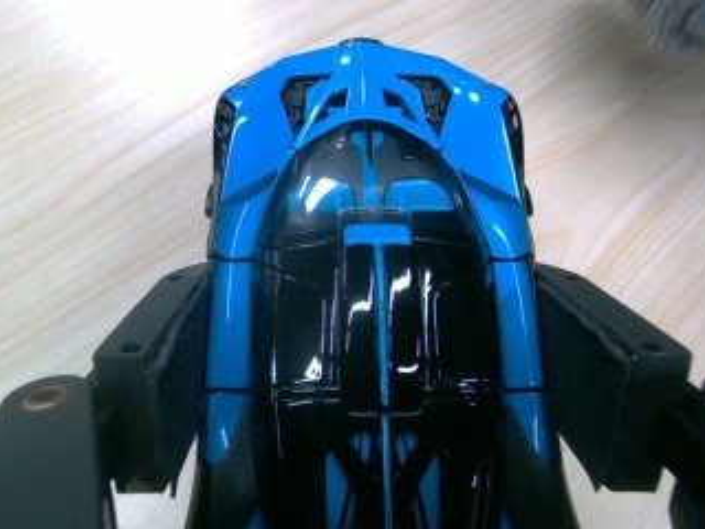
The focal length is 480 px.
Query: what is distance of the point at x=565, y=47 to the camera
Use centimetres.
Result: 22.6 centimetres.
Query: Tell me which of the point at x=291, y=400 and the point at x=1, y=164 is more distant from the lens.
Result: The point at x=1, y=164.
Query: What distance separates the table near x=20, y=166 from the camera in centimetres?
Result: 17.0 centimetres.
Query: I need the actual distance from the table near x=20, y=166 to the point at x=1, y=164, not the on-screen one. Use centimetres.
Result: 0.7 centimetres.
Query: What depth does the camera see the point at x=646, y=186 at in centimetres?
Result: 19.8 centimetres.
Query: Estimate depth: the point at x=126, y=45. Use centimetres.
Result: 19.8 centimetres.
